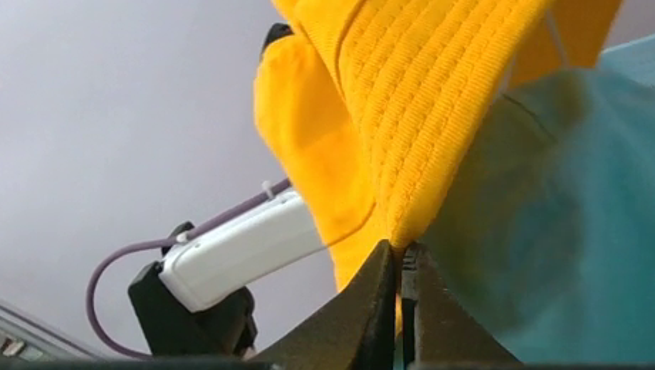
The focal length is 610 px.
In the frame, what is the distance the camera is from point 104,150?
3.098 ft

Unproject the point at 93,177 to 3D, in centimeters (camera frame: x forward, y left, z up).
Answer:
(96.5, 33.6, 1.2)

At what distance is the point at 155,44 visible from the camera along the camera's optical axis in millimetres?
866

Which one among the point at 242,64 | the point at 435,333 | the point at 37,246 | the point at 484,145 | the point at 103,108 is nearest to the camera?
the point at 435,333

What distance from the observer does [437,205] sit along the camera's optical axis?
0.445 ft

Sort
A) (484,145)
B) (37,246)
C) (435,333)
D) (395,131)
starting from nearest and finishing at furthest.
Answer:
(435,333) < (395,131) < (484,145) < (37,246)

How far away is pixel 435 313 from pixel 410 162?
4.9cm

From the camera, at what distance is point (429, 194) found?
0.134m

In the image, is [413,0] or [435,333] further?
[413,0]

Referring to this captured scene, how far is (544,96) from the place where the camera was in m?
0.175

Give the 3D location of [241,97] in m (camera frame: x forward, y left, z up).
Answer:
(0.872, 0.114, 0.121)

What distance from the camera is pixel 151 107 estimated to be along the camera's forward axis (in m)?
0.903

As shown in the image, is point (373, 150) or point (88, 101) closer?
point (373, 150)

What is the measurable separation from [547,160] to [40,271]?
102.6cm

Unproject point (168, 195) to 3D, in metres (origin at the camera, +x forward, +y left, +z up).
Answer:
(0.954, 0.228, -0.015)

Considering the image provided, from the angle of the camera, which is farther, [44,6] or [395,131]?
[44,6]

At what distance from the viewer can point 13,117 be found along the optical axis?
0.951 meters

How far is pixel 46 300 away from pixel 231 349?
611 mm

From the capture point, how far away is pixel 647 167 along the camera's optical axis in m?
0.162

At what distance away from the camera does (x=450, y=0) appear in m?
0.146

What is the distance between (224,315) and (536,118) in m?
0.463

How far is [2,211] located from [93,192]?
0.506 ft

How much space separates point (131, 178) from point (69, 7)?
0.247m
